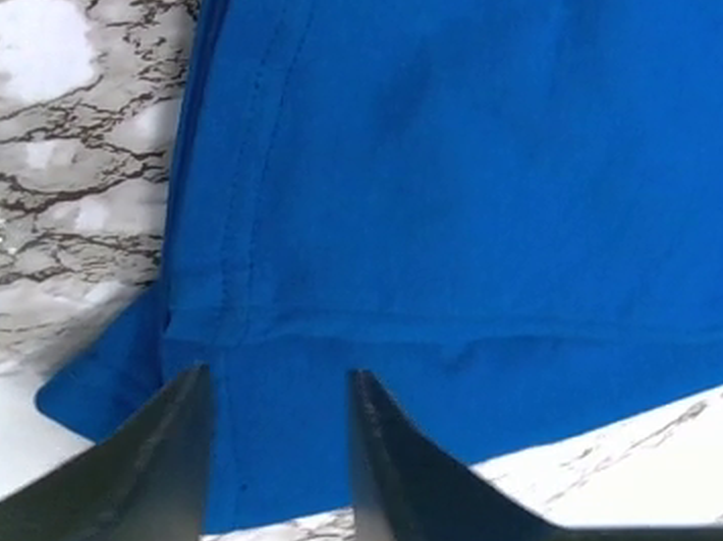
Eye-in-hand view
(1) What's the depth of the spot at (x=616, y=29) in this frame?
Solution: The camera is 7.2 inches from the spot at (x=616, y=29).
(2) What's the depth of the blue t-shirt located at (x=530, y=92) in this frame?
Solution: The camera is 7.3 inches from the blue t-shirt located at (x=530, y=92).
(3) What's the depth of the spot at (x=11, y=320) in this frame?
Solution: The camera is 7.1 inches from the spot at (x=11, y=320).
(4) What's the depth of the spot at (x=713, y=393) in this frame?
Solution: The camera is 11.5 inches from the spot at (x=713, y=393).
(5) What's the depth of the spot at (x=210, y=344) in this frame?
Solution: The camera is 7.4 inches from the spot at (x=210, y=344).
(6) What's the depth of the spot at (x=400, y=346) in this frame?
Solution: The camera is 8.1 inches from the spot at (x=400, y=346).
